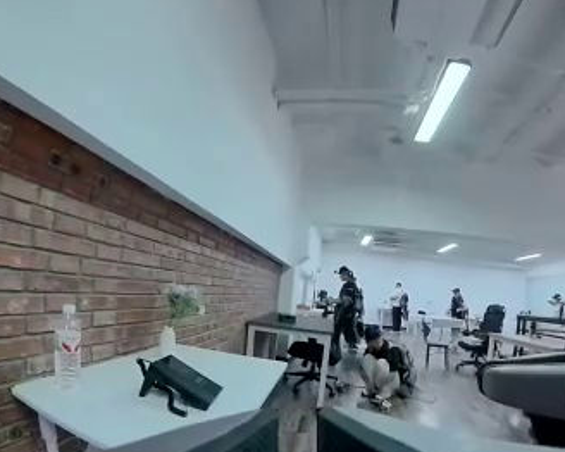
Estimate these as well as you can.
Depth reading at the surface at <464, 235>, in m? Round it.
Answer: 3.3 m
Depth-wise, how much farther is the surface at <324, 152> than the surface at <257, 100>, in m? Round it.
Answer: 1.9 m
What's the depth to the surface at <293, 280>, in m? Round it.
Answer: 3.7 m
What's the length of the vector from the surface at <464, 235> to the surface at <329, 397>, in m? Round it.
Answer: 2.9 m
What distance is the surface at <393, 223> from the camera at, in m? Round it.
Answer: 3.5 m
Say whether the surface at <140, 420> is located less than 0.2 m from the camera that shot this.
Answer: no
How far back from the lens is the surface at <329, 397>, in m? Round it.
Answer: 2.3 m
